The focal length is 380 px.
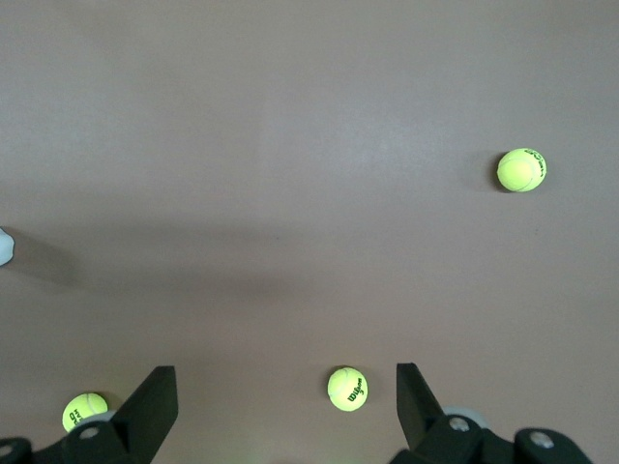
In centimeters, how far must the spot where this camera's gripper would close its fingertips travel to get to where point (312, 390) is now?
55.5

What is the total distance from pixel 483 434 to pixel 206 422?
70.0 cm

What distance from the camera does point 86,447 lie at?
0.327 feet

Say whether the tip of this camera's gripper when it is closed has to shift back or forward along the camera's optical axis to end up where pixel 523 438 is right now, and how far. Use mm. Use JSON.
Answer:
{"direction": "back", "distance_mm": 69}

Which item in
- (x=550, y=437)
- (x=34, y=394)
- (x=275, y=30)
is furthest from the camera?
(x=34, y=394)

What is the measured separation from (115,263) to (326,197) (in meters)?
0.38

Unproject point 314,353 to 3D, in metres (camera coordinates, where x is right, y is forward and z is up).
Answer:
(0.006, 0.661, -0.212)

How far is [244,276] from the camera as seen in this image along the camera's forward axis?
0.64 meters

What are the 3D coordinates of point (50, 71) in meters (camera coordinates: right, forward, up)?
(-0.419, 0.595, 0.261)

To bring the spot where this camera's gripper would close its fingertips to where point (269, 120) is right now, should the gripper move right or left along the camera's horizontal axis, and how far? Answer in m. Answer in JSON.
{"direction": "left", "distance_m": 0.057}

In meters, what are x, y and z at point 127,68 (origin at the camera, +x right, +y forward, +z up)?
(-0.294, 0.592, 0.264)

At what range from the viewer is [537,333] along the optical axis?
0.65 metres

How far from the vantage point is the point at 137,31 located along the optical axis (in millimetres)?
583

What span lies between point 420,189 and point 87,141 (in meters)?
0.55

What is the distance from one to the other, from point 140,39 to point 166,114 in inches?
4.76

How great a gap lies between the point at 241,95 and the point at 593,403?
81.4 centimetres

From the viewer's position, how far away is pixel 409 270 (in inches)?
24.98

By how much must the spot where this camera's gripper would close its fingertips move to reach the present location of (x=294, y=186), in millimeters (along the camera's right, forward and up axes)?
(-17, 453, 138)

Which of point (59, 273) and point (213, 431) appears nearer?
point (59, 273)

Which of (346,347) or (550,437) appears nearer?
(550,437)

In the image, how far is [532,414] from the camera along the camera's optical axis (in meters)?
0.67

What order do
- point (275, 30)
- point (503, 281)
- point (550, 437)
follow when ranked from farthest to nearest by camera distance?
point (503, 281) > point (275, 30) > point (550, 437)

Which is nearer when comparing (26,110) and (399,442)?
(26,110)

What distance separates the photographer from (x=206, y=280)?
64.4 centimetres

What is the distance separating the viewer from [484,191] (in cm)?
61.2

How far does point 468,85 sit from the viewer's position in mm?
587

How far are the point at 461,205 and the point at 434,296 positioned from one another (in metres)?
0.16
